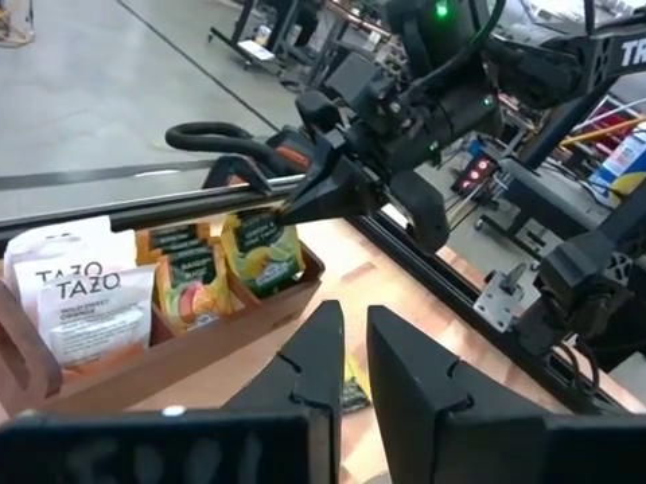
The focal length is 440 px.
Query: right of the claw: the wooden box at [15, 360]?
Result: No.
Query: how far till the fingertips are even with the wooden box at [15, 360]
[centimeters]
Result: About 10.1 cm.
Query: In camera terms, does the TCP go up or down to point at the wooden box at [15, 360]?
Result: Down.
